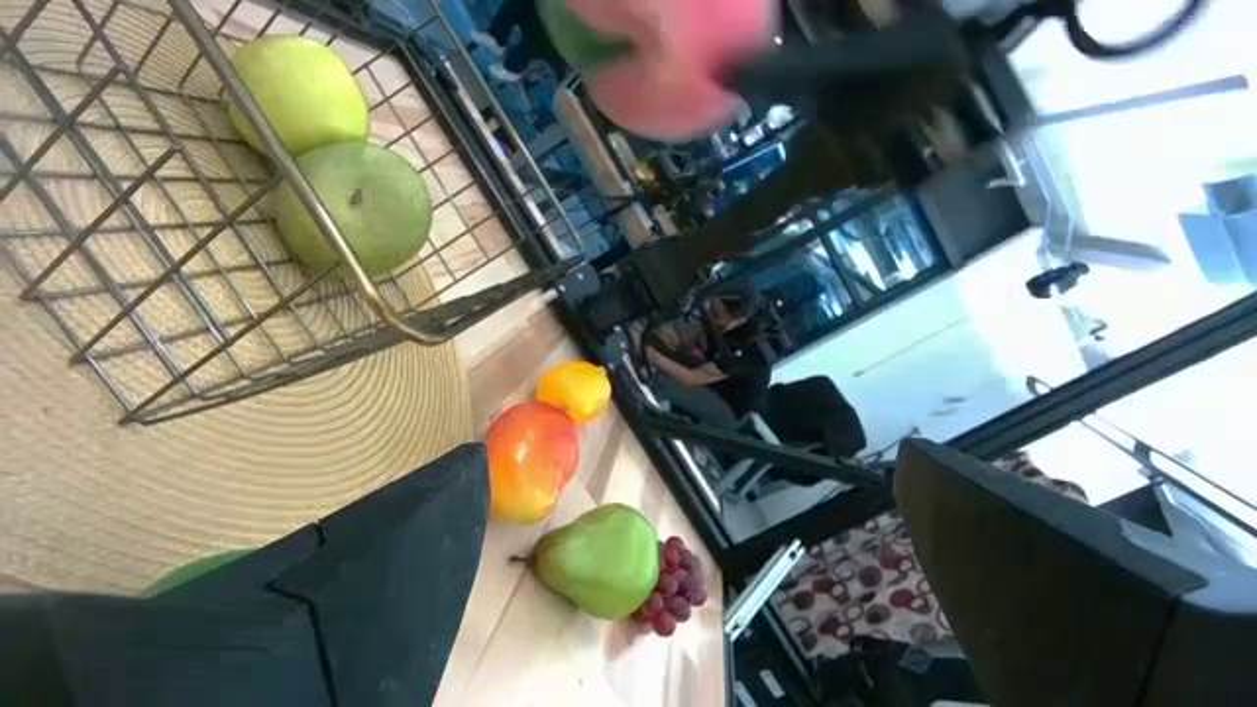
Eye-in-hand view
Input: How wide is the green pear seen at (596,558) where the fingers would close on it? Tell me briefly.
Output: In reality, the green pear seen at (596,558) is 0.072 m wide.
